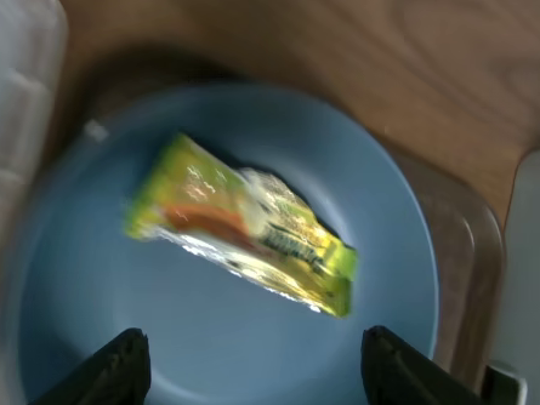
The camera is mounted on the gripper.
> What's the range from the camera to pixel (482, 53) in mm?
Approx. 310 millimetres
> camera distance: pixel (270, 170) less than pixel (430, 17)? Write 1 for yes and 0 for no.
1
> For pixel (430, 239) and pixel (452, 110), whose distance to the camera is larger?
Pixel (452, 110)
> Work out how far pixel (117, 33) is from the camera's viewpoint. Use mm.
Approx. 205 millimetres
